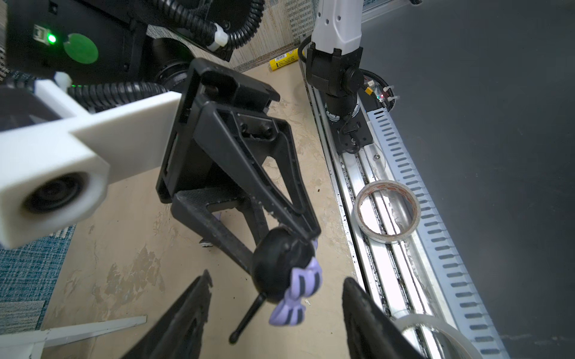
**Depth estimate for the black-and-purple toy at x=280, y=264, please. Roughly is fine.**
0.09 metres.

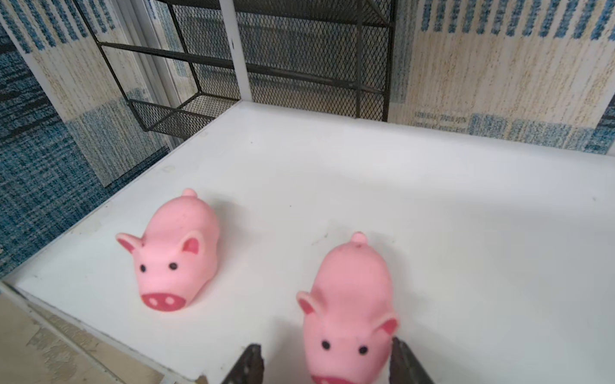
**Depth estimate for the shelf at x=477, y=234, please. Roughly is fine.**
0.14 metres.

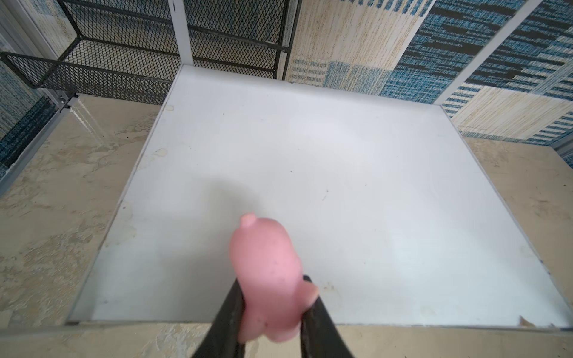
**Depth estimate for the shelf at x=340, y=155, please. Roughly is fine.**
0.17 metres.

